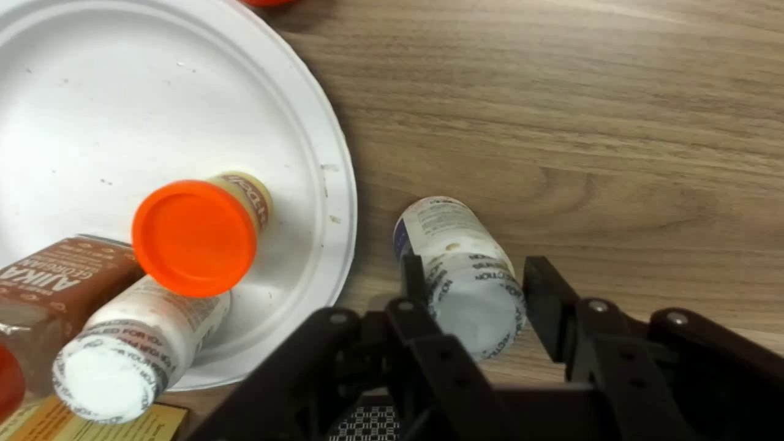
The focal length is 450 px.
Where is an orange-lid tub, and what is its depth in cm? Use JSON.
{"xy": [198, 236], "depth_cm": 18.6}
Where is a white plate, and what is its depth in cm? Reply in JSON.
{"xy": [154, 111], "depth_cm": 22.5}
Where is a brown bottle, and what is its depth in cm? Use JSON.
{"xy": [67, 276], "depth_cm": 20.0}
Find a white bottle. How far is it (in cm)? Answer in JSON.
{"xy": [457, 229], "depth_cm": 18.3}
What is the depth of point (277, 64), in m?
0.20
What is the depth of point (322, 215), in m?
0.23
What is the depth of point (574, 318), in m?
0.12
